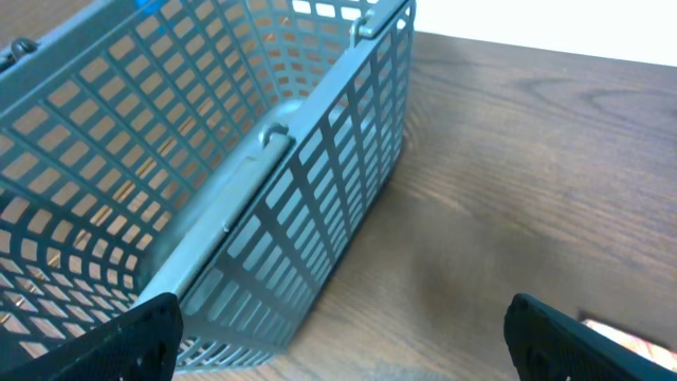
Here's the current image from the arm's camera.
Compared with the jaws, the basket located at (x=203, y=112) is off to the left.
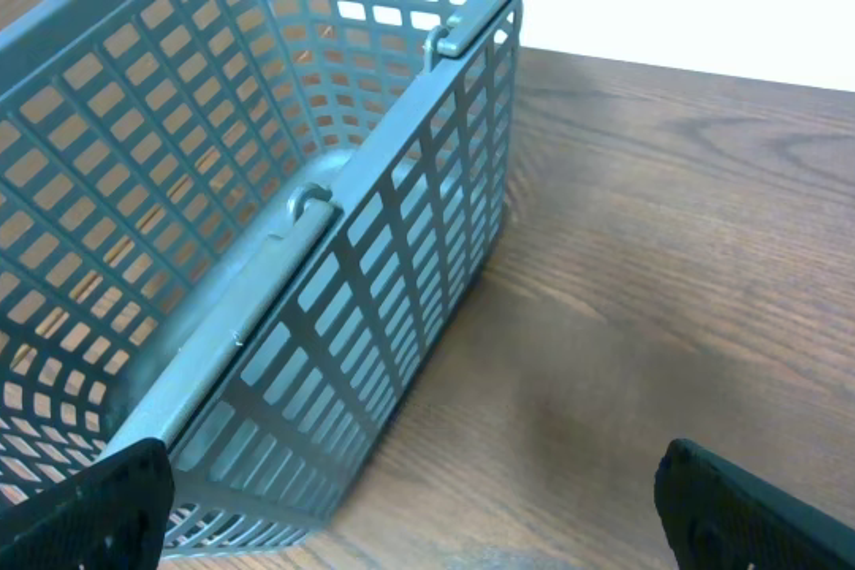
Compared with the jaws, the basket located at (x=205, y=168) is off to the left.
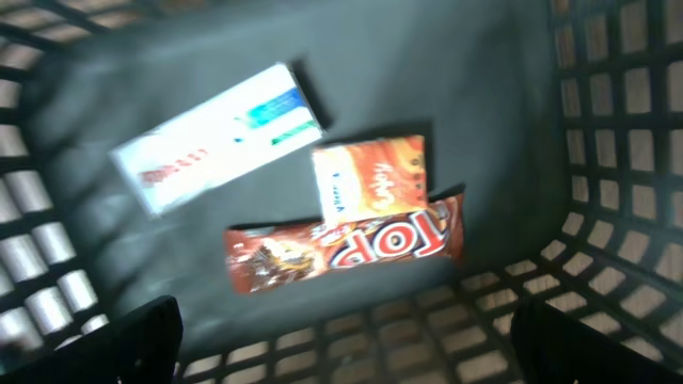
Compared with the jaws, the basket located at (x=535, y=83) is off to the right.
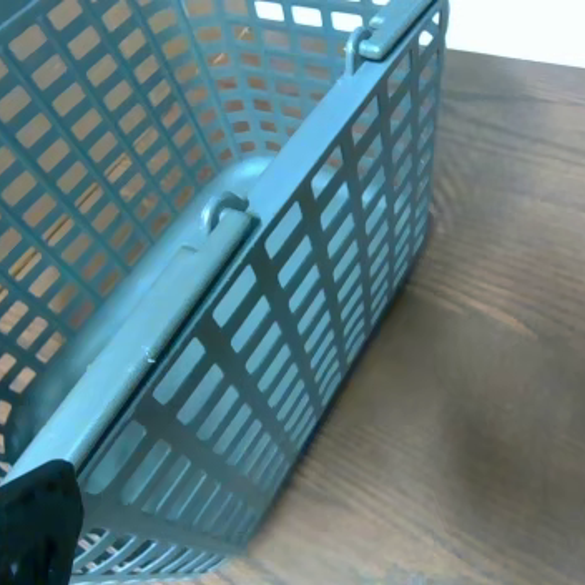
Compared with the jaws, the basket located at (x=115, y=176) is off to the left.
